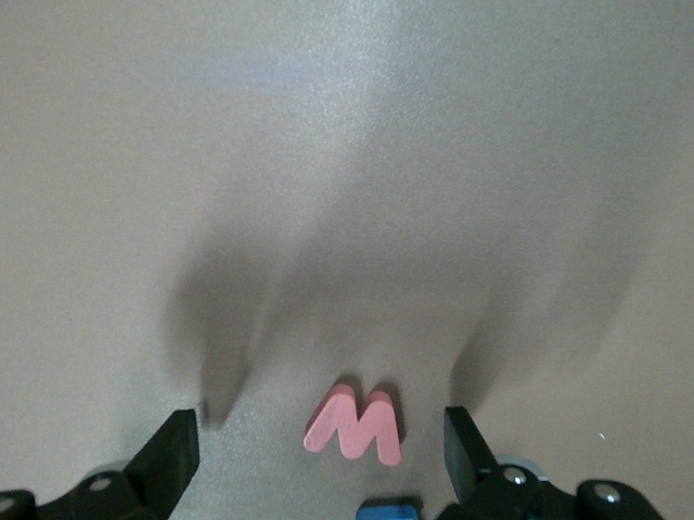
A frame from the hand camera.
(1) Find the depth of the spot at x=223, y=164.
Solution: 0.144 m
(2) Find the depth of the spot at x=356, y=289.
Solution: 0.150 m
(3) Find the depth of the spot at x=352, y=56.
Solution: 0.140 m
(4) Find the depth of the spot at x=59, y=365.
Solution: 0.152 m
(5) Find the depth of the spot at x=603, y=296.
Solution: 0.151 m
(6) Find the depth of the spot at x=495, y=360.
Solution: 0.153 m
